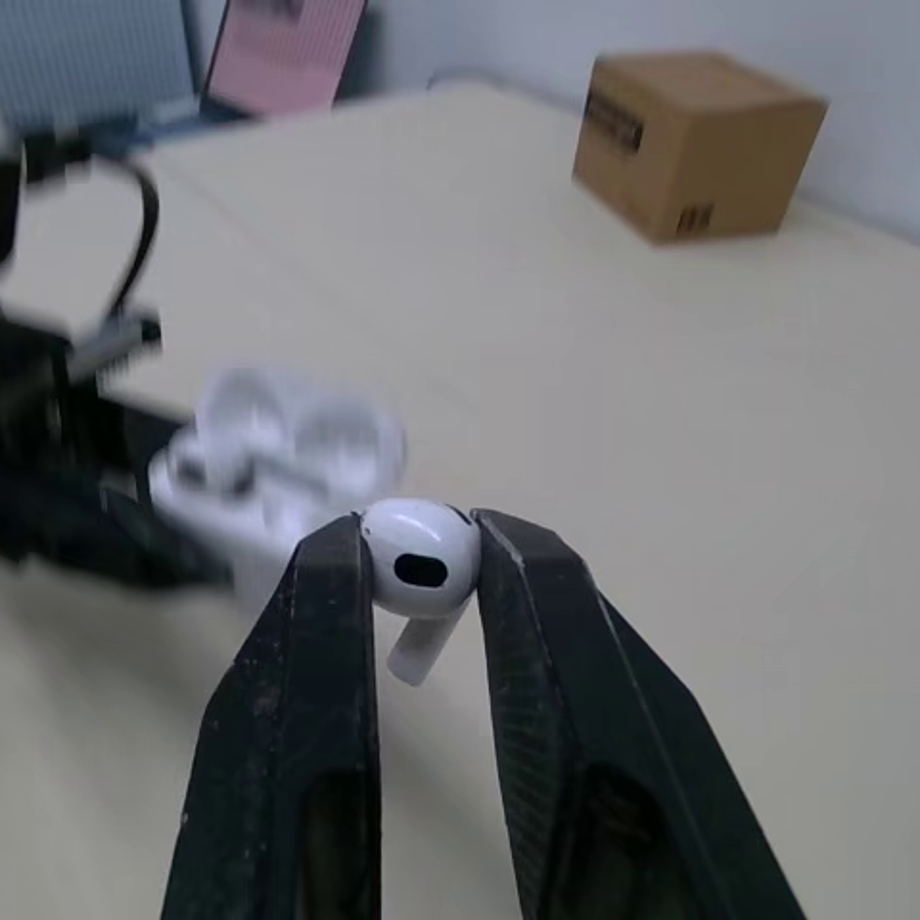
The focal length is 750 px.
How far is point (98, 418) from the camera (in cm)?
21.7
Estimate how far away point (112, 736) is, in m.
0.269
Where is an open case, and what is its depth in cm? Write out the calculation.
Pixel: (271, 470)
Edges: (202, 543), (344, 391)
Apparent size = √((344 − 202)² + (543 − 391)²) = 208 px
Real size ≈ 4.5 cm
Depth = focal length × real size ÷ apparent size = 750 × 4.5 ÷ 208 = 16.2 cm
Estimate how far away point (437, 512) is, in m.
0.098
